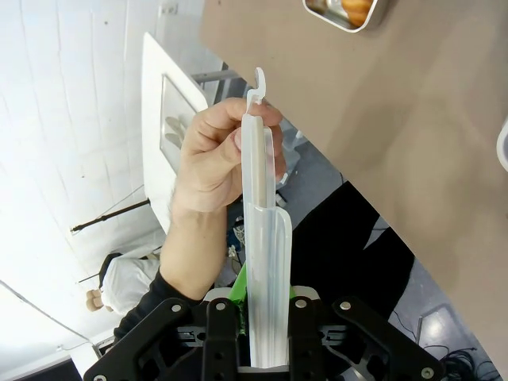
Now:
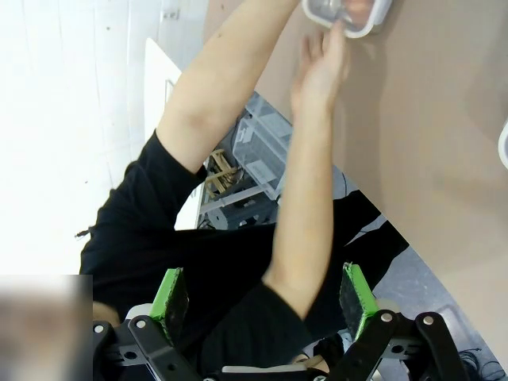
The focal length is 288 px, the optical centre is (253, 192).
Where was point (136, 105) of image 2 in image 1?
[134, 100]
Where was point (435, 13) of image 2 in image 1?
[434, 10]
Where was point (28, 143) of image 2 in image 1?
[24, 137]
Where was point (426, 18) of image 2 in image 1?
[425, 16]
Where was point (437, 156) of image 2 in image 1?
[434, 156]
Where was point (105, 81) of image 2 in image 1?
[103, 76]
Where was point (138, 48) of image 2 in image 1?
[136, 42]
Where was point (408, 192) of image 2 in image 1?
[404, 192]
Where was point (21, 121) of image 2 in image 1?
[17, 116]
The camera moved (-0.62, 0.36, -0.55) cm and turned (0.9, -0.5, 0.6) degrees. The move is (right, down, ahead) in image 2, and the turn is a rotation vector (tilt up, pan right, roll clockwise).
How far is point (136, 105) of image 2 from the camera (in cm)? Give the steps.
In image 1: (134, 100)
Lens distortion: too large to triangulate
Depth by eye: about 196.1 cm
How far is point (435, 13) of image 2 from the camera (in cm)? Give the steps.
In image 1: (434, 10)
Lens distortion: too large to triangulate
Depth by eye: about 28.6 cm
